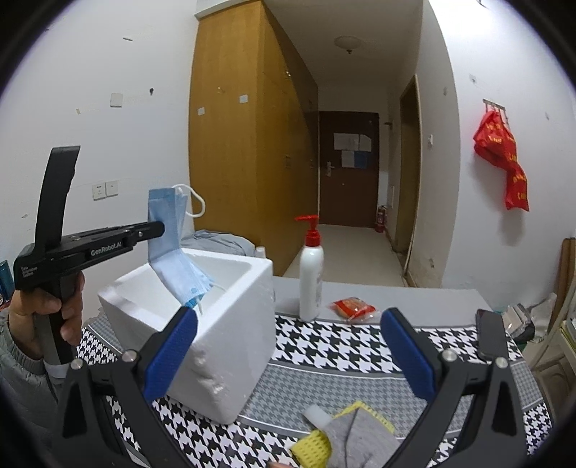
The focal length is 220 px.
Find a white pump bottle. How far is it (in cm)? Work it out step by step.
Location: (311, 277)
Endpoints: (299, 268), (323, 267)
Apparent size = √((323 − 299)² + (268 − 267)²) = 24 px
Physical size ≈ 4.2 cm
Depth = focal length × physical size / apparent size = 220 × 4.2 / 24 = 38.5 cm
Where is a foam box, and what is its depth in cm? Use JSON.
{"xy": [230, 324], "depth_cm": 19.7}
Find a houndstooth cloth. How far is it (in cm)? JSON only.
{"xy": [342, 346], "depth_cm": 34.2}
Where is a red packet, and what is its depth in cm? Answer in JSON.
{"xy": [353, 308], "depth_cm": 40.7}
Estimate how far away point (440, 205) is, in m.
1.266
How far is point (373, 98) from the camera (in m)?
2.949
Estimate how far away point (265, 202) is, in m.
1.589
